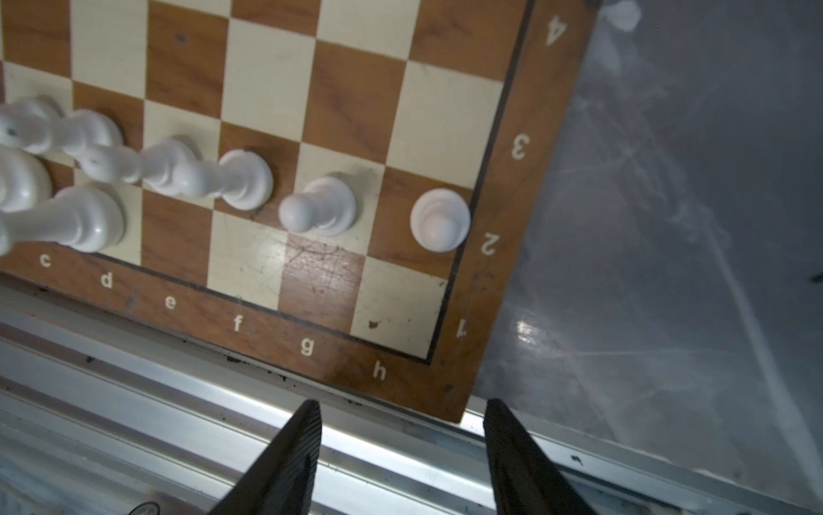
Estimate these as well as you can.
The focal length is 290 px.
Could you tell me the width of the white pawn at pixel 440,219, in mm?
17 mm
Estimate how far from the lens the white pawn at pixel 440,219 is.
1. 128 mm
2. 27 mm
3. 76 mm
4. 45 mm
3.
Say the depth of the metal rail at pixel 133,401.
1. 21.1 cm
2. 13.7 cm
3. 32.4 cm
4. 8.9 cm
2.
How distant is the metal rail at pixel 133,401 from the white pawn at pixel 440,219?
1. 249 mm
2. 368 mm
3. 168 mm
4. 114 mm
3.
